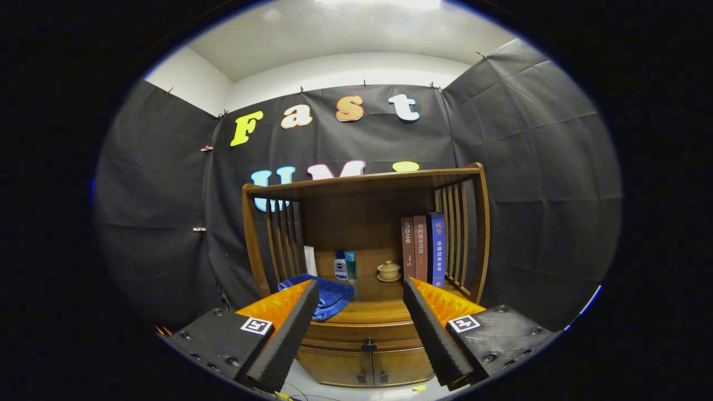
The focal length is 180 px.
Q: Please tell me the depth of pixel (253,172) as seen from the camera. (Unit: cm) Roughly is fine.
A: 110
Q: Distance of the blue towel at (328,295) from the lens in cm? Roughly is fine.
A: 43
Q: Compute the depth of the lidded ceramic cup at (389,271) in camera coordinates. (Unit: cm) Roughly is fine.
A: 58
